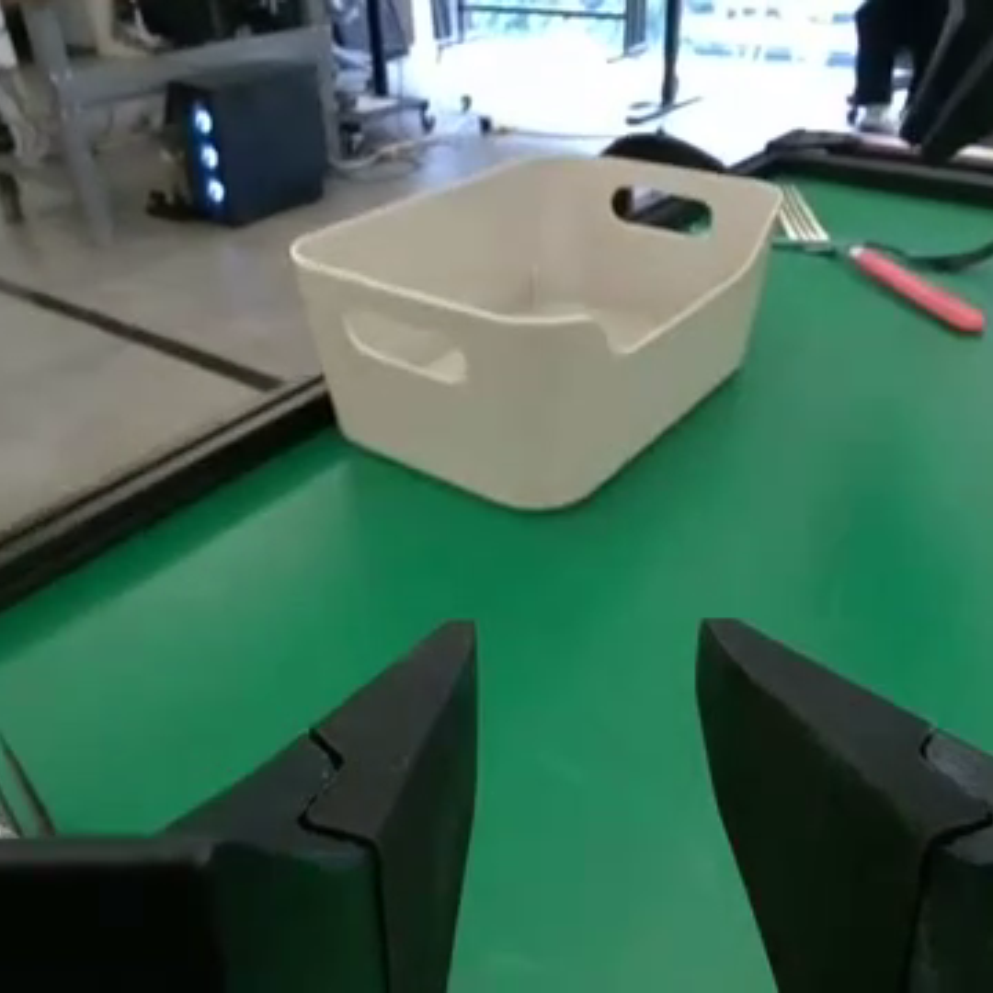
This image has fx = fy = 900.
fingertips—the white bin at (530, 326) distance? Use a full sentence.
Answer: The Euclidean distance from the gripper fingertips to the white bin is 19.9cm.
